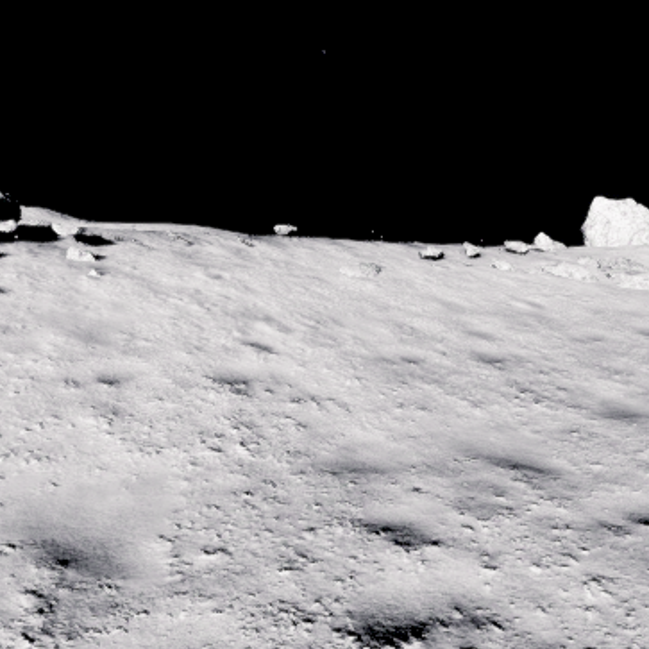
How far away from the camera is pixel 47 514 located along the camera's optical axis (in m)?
5.12

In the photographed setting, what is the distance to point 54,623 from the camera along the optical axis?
13.1 feet

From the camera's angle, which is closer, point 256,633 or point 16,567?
point 256,633

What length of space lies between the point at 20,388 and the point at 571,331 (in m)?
8.93

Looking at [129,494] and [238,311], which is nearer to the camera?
[129,494]

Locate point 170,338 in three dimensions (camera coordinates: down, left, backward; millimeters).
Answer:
(143, 2076, -8481)

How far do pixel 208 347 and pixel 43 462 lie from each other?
2.87m

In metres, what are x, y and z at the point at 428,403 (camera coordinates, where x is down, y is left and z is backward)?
(1.01, -1.40, -7.60)

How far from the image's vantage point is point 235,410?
22.8ft

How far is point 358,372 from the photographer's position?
819 cm

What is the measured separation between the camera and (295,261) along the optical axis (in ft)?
45.0

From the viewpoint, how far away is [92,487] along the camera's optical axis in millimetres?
5541

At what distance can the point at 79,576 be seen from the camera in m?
4.41

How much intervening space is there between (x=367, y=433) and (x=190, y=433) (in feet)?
6.25

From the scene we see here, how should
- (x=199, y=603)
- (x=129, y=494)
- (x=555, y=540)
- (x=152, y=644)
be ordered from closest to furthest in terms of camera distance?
1. (x=152, y=644)
2. (x=199, y=603)
3. (x=555, y=540)
4. (x=129, y=494)

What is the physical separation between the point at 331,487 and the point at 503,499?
5.29 ft

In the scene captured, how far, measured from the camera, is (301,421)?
6.87 meters

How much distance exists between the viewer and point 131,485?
5.58m

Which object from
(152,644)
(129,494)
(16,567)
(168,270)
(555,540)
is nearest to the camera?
(152,644)

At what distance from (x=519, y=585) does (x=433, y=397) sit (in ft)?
11.8

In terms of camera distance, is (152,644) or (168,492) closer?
(152,644)

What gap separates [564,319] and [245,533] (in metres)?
8.71

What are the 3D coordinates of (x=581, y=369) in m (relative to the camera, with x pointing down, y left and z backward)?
(0.74, -4.27, -9.11)
